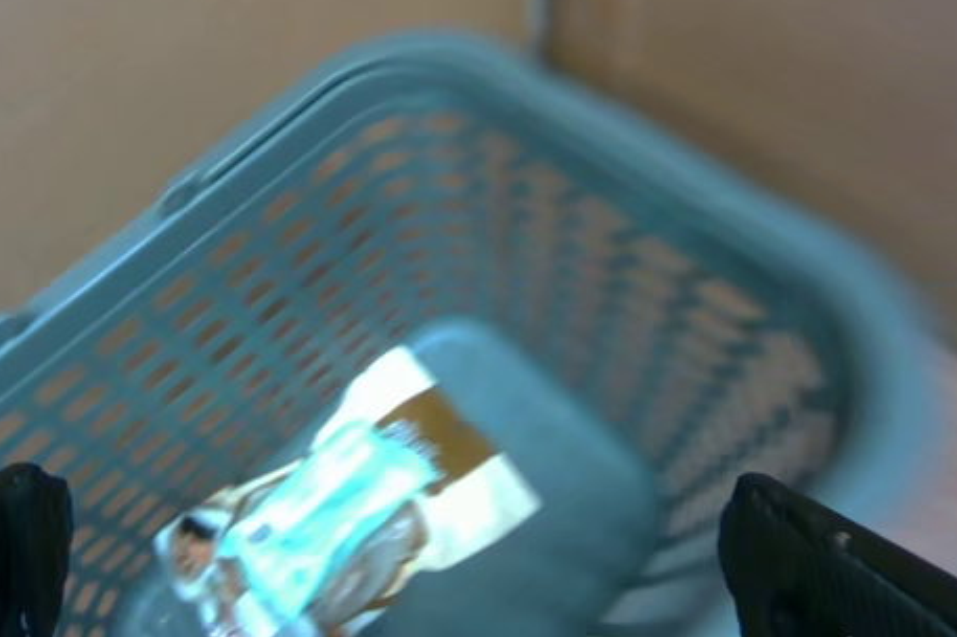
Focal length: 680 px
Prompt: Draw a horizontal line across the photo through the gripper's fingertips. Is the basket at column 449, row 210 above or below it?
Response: above

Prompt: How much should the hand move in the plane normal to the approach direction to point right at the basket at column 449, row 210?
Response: 1.5 inches right, then 3.5 inches down

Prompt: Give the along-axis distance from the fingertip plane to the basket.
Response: 13.2 inches

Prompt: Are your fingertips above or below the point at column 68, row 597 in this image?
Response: above

